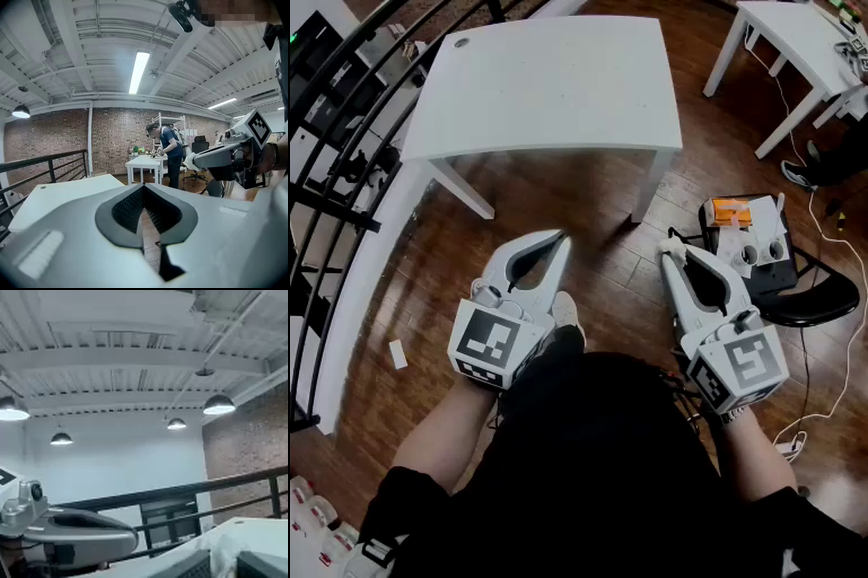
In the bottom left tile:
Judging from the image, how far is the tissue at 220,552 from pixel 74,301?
2.22 metres
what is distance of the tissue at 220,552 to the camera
0.10 metres
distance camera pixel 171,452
6.27 metres
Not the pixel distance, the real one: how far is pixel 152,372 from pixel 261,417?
2.35 metres
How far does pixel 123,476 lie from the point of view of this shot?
6.05 metres
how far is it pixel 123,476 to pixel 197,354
4.01 metres
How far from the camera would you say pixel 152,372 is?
4.06 metres
